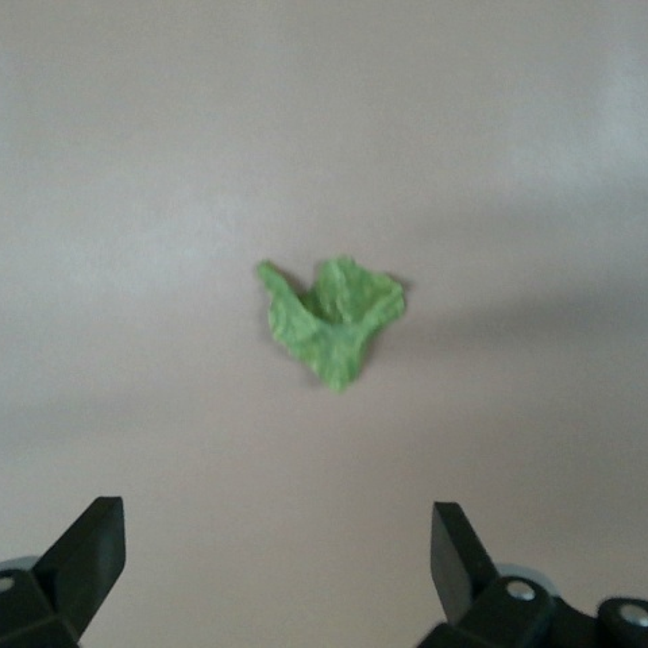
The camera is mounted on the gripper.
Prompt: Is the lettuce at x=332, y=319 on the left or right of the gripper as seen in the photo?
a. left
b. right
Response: b

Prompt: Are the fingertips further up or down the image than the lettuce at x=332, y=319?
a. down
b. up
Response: a

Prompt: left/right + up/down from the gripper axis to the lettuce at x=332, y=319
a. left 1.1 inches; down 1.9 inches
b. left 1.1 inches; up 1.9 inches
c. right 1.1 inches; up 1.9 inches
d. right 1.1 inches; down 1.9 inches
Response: c

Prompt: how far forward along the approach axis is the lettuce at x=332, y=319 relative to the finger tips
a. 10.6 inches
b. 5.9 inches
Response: a

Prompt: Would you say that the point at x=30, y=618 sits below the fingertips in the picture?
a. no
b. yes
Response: b

